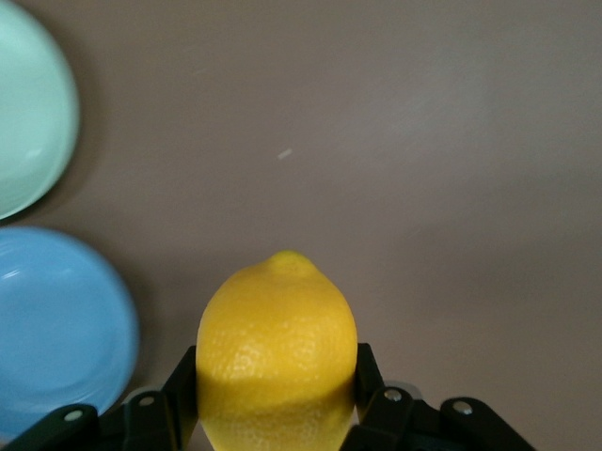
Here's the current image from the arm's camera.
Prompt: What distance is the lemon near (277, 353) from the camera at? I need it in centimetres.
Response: Around 11.5 cm.

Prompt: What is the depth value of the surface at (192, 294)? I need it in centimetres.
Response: Maybe 35.3 cm.

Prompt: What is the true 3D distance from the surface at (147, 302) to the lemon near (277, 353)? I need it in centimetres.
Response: Around 27.9 cm, point to point.

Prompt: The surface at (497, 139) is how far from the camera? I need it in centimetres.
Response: It's about 34.6 cm away.

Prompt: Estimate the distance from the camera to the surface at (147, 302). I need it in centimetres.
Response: Looks like 35.2 cm.

